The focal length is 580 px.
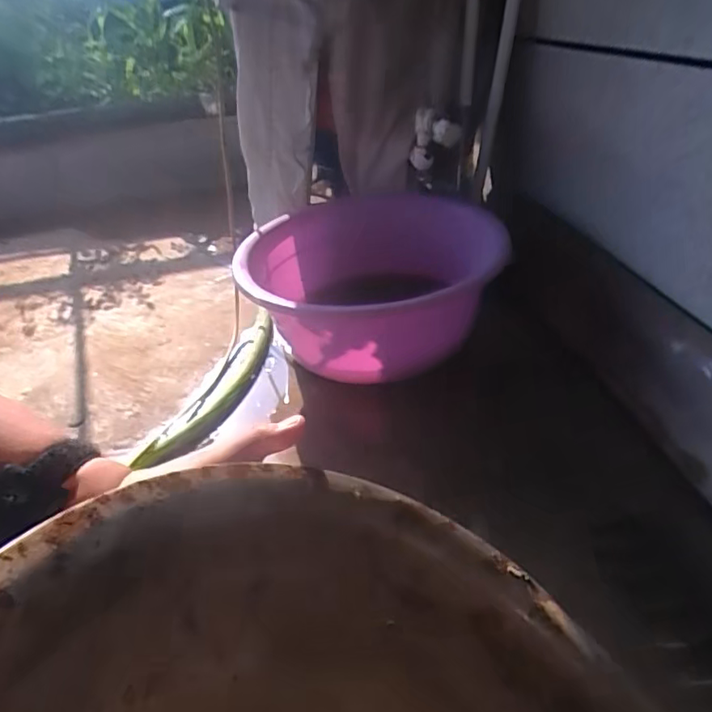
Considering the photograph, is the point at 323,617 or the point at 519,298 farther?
the point at 519,298

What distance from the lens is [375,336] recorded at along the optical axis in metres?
0.852

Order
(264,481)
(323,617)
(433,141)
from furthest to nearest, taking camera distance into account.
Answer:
(433,141)
(323,617)
(264,481)

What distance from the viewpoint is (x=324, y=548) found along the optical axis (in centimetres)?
34.4

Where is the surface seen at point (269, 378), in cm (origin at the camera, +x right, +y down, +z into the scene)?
(-15.7, 4.0, 103.6)

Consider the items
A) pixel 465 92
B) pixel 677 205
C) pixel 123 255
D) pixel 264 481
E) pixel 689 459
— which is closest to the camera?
pixel 264 481

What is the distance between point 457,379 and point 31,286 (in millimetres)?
1088

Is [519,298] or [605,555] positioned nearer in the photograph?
[605,555]

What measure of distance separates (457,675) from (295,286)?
2.850 ft

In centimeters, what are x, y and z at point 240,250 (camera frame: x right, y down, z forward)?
(-21.6, -19.8, 108.0)

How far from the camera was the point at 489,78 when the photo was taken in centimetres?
118.4

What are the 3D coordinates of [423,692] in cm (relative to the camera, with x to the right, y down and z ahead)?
(4.3, 21.6, 36.8)

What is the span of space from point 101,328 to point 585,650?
1.111 m

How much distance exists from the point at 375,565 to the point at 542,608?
0.114m

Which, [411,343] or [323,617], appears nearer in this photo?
[323,617]

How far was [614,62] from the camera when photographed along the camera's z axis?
0.910 metres

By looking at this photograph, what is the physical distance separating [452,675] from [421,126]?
93.0 centimetres

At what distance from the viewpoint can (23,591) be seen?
183 millimetres

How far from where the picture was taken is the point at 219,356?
1.081 meters

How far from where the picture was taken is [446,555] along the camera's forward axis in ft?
1.216

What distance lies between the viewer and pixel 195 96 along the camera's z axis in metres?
1.874

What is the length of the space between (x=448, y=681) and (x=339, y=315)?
1.747ft

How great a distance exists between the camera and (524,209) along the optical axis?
3.830 feet
